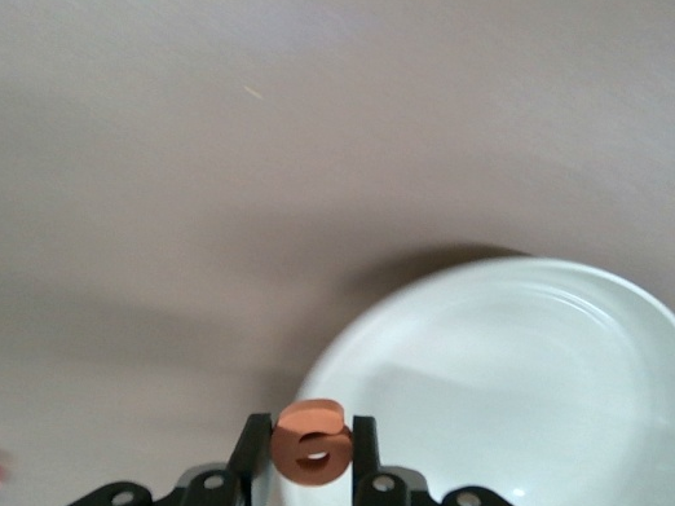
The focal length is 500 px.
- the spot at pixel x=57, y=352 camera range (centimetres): 23
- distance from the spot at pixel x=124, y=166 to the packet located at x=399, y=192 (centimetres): Not in this picture
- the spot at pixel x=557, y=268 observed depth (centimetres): 20
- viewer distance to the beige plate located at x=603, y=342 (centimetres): 23
